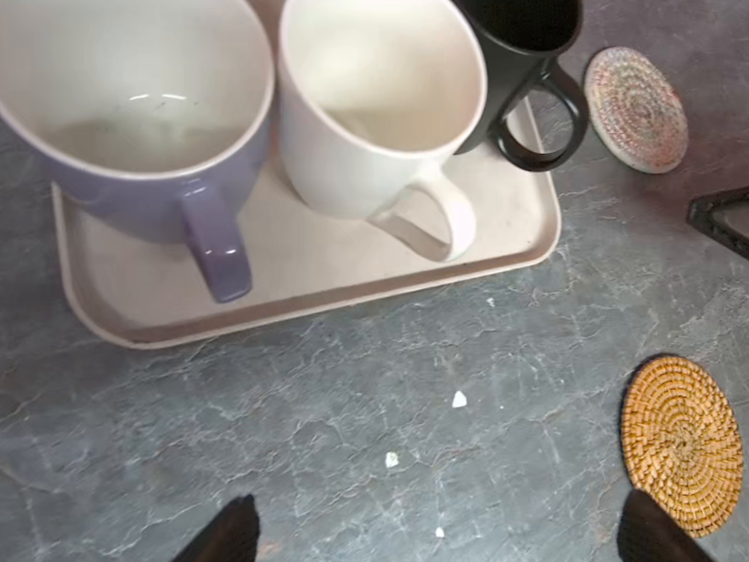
gripper lateral delta to the rattan coaster located at 682,445:
Right by 16.7 centimetres.
the tray located at 328,264 left-right offset:
Left by 5.8 centimetres.
the tray located at 328,264 camera distance:
25.1 centimetres.
